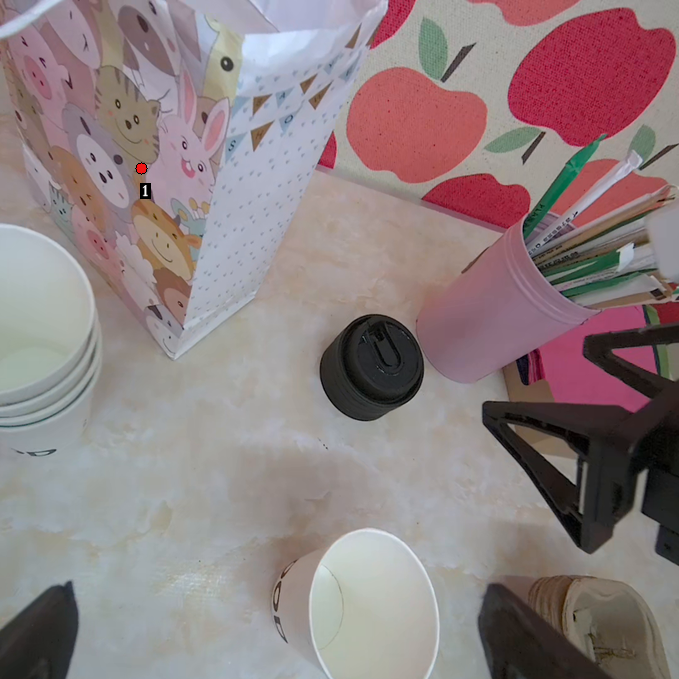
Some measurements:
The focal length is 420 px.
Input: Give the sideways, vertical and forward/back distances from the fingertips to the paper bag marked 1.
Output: Along the gripper's own axes, the paper bag marked 1 is offset from the fingertips by 79 mm left, 74 mm up and 205 mm forward.
